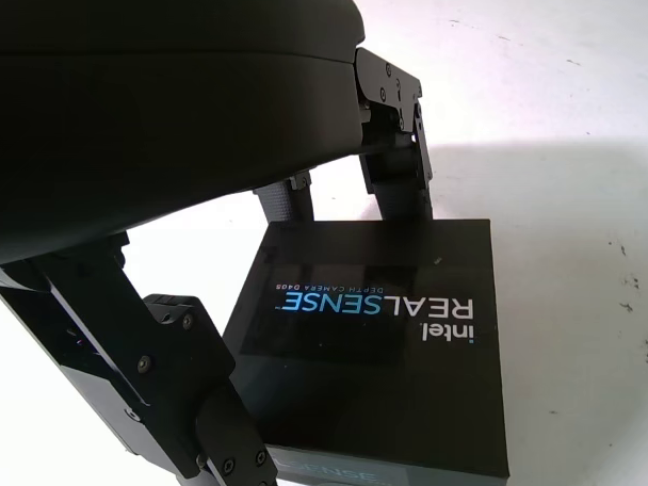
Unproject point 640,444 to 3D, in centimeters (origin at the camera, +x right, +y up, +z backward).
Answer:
(14.9, -9.6, -19.6)

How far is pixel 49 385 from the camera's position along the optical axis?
0.208 metres

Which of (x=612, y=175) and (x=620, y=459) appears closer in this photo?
(x=620, y=459)

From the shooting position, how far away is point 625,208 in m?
0.282

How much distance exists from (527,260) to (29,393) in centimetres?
28.3

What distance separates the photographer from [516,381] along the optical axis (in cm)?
21.3

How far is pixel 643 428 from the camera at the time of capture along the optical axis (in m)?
0.200

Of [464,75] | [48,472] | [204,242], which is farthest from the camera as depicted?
[464,75]

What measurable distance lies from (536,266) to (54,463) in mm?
273

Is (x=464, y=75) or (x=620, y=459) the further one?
(x=464, y=75)

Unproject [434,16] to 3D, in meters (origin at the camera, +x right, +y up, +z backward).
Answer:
(0.116, 0.238, -0.435)

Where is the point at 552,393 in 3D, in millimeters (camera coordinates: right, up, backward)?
(116, -76, -209)

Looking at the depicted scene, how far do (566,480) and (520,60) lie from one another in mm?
353

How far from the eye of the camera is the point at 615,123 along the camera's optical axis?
0.335 m

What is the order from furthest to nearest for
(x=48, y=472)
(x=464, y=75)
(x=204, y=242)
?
(x=464, y=75) > (x=204, y=242) > (x=48, y=472)

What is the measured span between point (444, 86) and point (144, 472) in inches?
13.71

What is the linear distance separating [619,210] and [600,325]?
0.096 m

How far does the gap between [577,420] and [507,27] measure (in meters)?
0.387

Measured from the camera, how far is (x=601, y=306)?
0.239 meters

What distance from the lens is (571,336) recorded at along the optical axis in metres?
0.228

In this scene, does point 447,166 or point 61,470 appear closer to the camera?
point 61,470

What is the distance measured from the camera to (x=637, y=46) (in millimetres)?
405

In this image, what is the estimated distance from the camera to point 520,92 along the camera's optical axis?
0.358 meters
